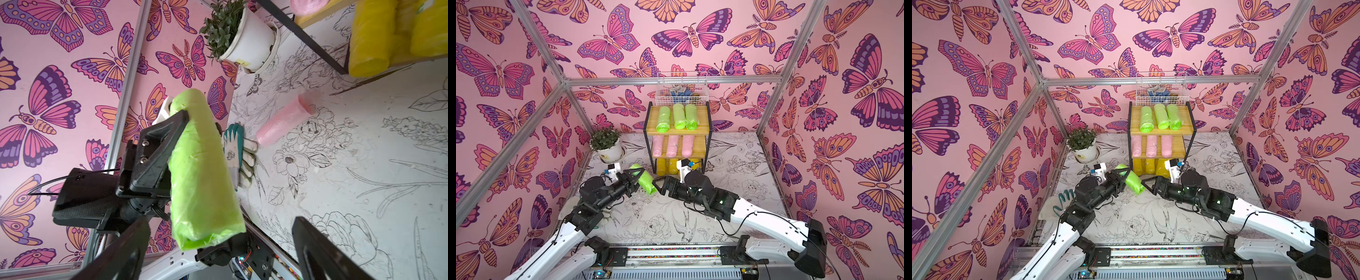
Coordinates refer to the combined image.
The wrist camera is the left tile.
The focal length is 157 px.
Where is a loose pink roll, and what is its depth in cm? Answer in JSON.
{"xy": [283, 124], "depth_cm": 36.9}
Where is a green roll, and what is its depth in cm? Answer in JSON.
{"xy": [203, 169], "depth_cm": 12.1}
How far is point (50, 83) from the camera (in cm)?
47.1
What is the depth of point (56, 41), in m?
0.469
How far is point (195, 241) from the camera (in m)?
0.107
